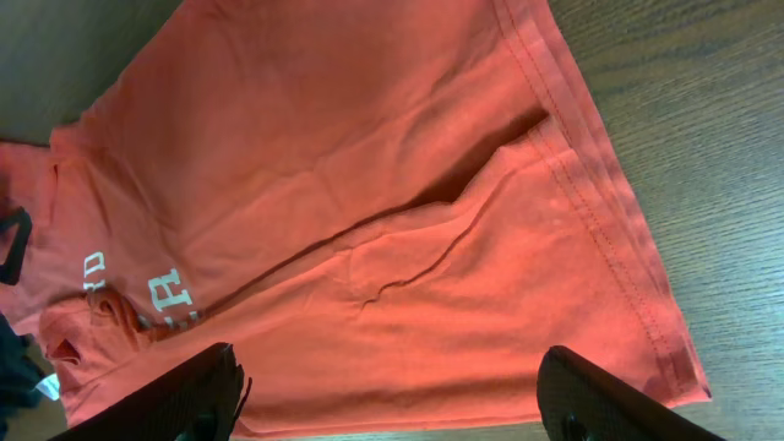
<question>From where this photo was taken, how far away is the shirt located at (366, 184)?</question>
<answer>around 10.1 inches</answer>
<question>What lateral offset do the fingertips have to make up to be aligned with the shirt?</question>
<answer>left 0.6 inches</answer>
